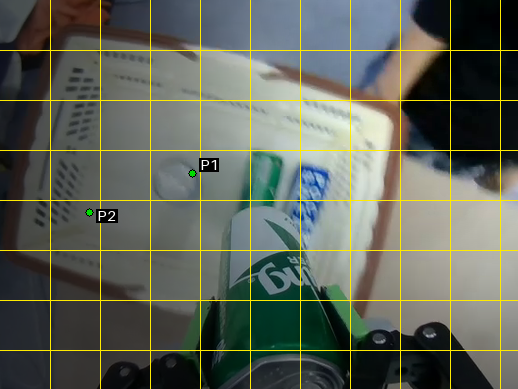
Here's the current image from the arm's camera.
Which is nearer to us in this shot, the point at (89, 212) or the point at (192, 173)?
point at (192, 173)
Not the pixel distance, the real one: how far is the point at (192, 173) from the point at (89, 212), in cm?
21.7
